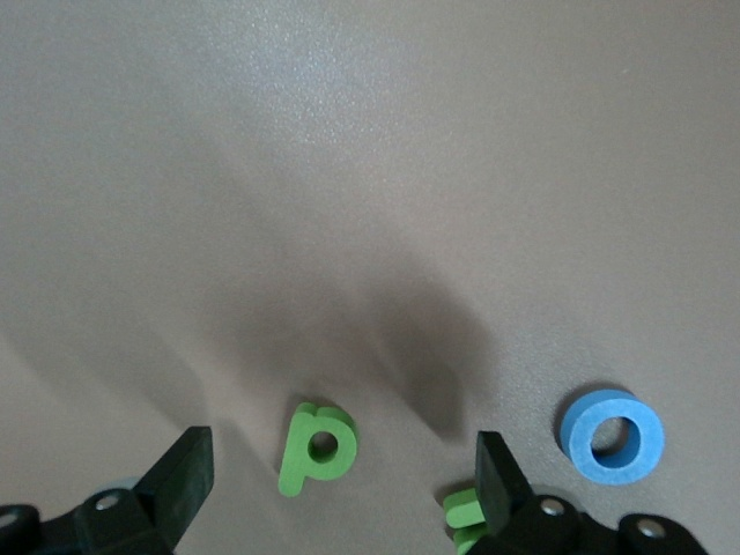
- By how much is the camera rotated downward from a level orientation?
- approx. 82 degrees
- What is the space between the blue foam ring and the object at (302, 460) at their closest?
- approx. 7 cm
